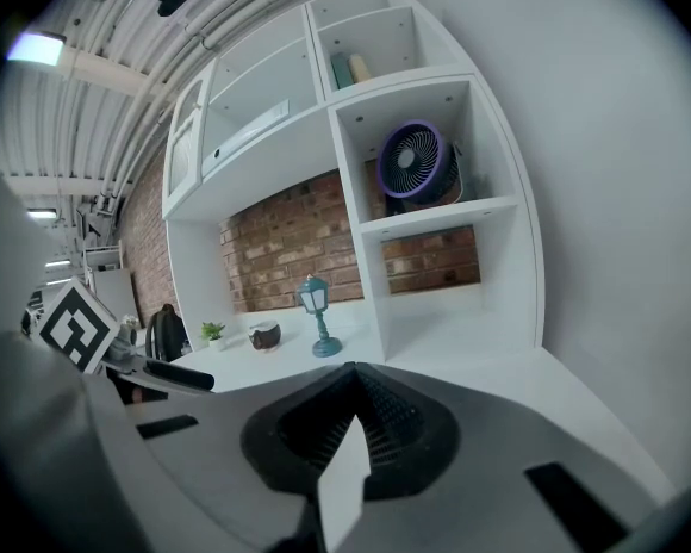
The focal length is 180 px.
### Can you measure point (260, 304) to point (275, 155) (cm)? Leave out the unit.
64.3

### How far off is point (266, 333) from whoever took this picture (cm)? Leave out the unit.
50.8

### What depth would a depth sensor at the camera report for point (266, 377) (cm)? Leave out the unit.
36.0

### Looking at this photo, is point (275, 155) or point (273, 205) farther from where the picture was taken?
point (273, 205)

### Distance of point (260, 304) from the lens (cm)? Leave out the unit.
81.2

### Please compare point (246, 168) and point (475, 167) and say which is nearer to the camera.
point (475, 167)

